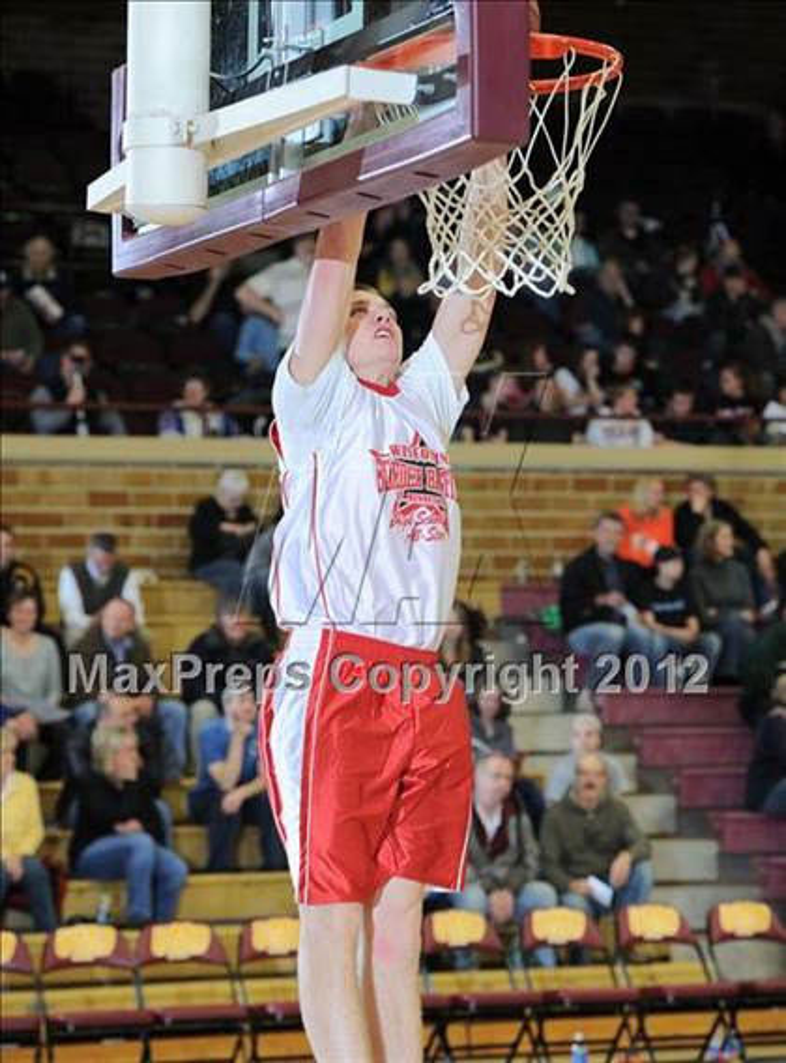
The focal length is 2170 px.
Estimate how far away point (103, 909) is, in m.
11.098
